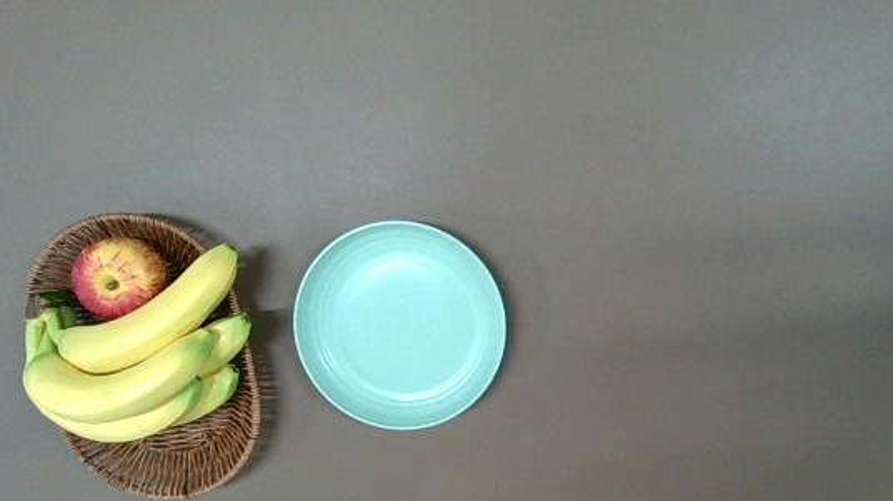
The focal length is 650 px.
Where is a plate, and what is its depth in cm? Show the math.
Pixel: (399, 323)
Opposite edges: (294, 326), (507, 326)
Size in pixels = 507 - 294 = 213 px
Physical size ≈ 19.9 cm
Distance from the camera = focal length · physical size / size in pixels = 650 · 19.9 / 213 = 60.7 cm
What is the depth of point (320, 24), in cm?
57.0
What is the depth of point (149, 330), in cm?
53.9
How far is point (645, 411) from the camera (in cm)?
63.5
